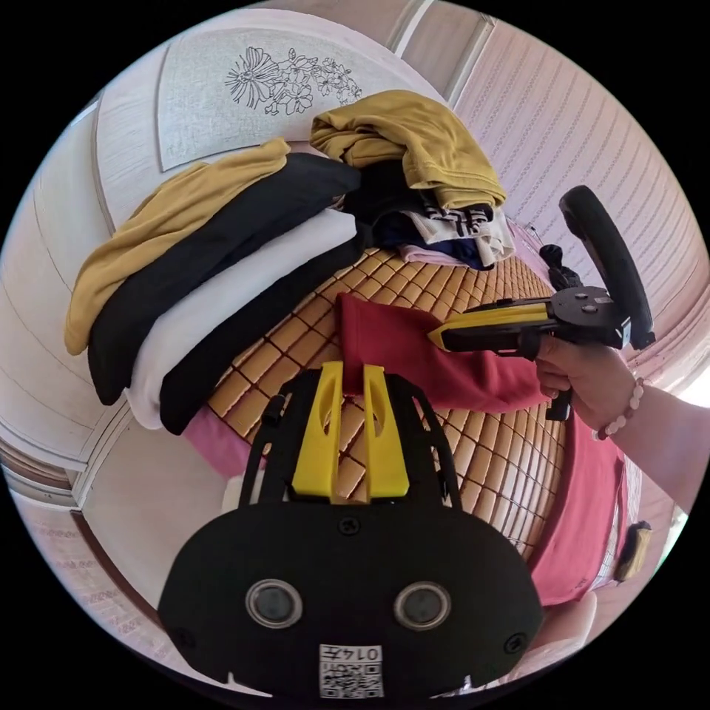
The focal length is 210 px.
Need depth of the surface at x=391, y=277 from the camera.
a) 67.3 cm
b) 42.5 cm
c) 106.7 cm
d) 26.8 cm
d)
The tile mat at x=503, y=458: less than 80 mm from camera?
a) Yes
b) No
b)
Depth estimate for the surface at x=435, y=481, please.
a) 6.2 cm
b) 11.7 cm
a)
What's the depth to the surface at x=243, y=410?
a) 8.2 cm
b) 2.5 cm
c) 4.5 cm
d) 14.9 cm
d)
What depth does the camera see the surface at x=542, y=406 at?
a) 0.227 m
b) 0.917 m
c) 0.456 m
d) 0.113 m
a)
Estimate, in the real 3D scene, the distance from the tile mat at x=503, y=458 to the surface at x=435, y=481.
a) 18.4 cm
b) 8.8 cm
a)
